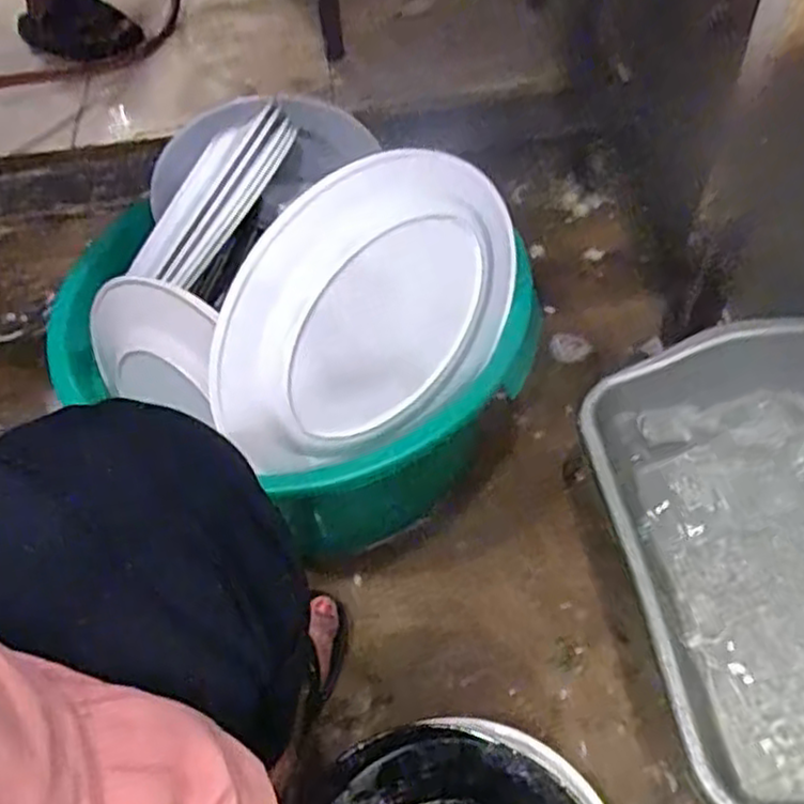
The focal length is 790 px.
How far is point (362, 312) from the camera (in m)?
0.603
